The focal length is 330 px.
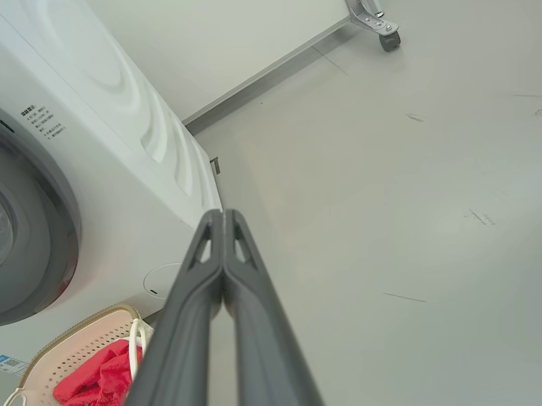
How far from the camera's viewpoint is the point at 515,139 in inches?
24.00

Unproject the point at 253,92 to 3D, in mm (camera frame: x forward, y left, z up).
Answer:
(1138, 63, 369)

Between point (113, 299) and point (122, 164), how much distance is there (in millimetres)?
290

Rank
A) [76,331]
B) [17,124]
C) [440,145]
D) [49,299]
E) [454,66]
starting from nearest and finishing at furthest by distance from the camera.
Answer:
[17,124], [49,299], [76,331], [440,145], [454,66]

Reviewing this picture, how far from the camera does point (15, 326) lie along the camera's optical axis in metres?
0.547

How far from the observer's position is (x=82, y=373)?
0.532 m

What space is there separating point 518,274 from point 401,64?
1.940 feet

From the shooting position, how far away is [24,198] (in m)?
0.378

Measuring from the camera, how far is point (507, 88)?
0.689m

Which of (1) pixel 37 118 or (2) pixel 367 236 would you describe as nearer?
(1) pixel 37 118

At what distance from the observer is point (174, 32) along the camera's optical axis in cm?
87.0

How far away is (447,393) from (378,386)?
0.241 ft

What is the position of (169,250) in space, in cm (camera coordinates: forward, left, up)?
(54.5, 17.2, -8.0)

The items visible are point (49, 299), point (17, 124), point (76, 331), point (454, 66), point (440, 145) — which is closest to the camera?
point (17, 124)

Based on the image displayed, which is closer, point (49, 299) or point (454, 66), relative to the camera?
point (49, 299)

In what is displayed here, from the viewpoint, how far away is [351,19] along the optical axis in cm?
100.9

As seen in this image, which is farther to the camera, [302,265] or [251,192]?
[251,192]

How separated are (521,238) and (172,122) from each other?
0.704 meters

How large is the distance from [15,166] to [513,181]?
0.684 meters

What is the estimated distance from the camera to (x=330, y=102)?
35.83 inches

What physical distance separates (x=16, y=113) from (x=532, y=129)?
0.752 meters

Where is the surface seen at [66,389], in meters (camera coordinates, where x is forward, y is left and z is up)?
(0.526, 0.359, -0.333)

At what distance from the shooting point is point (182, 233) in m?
0.532
